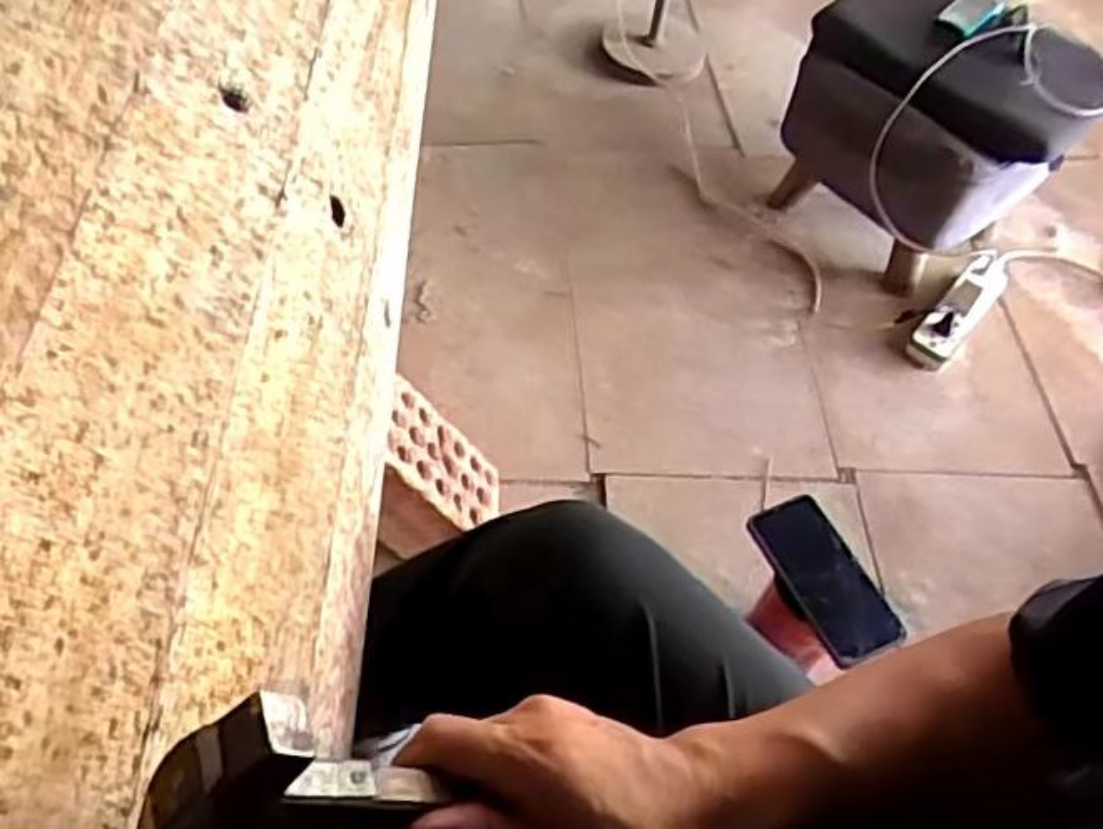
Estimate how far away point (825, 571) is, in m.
0.91
